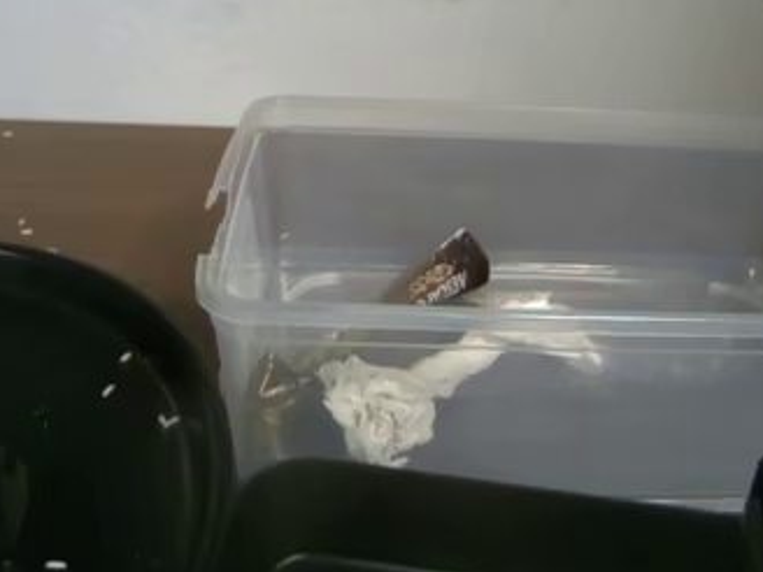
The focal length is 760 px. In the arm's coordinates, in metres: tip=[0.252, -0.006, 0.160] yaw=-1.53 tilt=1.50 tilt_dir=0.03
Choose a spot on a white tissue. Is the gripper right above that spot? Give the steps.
White tissue: pixel (389, 405)
Spot straight below the gripper: below the picture
Offset right in the picture ≈ 0.009 m
Offset up in the picture ≈ 0.137 m
Picture right, in the arm's axes = (cos(yaw), sin(yaw)) = (cos(-1.53), sin(-1.53)) = (0.041, -0.999)
Picture up, in the arm's axes = (-sin(yaw), cos(yaw)) = (0.999, 0.041)
Move = offset right × picture right + offset up × picture up = 0.009 × (0.041, -0.999) + 0.137 × (0.999, 0.041) = (0.137, -0.003) m
New position = tip + move = (0.252, -0.006) + (0.137, -0.003) = (0.389, -0.009) m
Length of the move = √(0.137² + (-0.003)²) = 0.137 m
Lined up (within 0.02 m)? 0.137 ≥ 0.02, so no
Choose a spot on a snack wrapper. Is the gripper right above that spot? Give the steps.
Snack wrapper: pixel (443, 270)
Spot straight below the gripper: below the picture
Offset right in the picture ≈ 0.038 m
Offset up in the picture ≈ 0.262 m
Picture right, in the arm's axes = (cos(yaw), sin(yaw)) = (cos(-1.53), sin(-1.53)) = (0.041, -0.999)
Picture up, in the arm's axes = (-sin(yaw), cos(yaw)) = (0.999, 0.041)
Move = offset right × picture right + offset up × picture up = 0.038 × (0.041, -0.999) + 0.262 × (0.999, 0.041) = (0.263, -0.027) m
New position = tip + move = (0.252, -0.006) + (0.263, -0.027) = (0.515, -0.033) m
Length of the move = √(0.263² + (-0.027)²) = 0.264 m
Lined up (within 0.02 m)? 0.264 ≥ 0.02, so no
